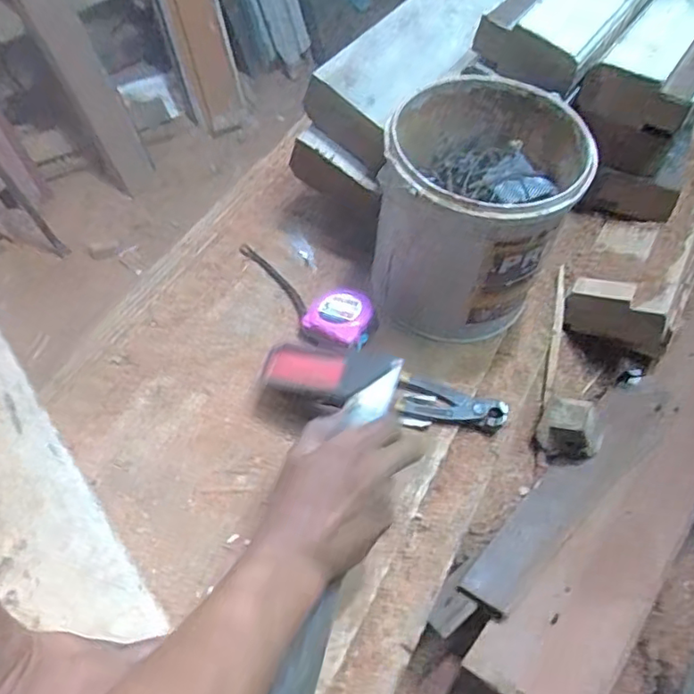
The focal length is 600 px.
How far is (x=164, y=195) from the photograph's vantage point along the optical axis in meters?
1.591

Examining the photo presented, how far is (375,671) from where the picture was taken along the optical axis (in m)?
0.469

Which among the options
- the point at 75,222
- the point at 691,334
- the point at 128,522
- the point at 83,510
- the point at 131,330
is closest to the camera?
the point at 83,510

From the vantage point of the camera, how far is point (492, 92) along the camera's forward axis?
22.76 inches

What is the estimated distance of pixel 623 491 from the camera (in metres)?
0.612

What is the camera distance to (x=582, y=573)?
56.2cm

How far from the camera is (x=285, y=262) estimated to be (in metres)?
0.663

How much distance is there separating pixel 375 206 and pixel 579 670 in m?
0.463

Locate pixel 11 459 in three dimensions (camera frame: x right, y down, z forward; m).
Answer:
(-0.266, 0.089, 0.473)

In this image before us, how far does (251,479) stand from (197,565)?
0.274 feet

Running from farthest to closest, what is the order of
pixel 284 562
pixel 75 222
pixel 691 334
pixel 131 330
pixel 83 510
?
pixel 75 222 → pixel 691 334 → pixel 131 330 → pixel 83 510 → pixel 284 562

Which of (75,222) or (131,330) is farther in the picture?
(75,222)

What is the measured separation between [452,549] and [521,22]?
0.511 meters

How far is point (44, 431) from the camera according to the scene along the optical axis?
0.489 meters

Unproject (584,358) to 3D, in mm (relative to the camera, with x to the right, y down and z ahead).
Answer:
(285, 13, 717)

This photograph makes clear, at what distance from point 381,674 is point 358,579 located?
72 mm

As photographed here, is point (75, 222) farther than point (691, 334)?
Yes

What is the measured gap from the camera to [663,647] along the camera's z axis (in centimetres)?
63.7

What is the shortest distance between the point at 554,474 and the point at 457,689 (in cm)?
24.3

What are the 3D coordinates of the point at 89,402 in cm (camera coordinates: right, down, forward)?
(-24.0, 5.2, 56.0)

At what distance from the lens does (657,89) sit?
2.050 feet

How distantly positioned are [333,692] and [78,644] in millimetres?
190
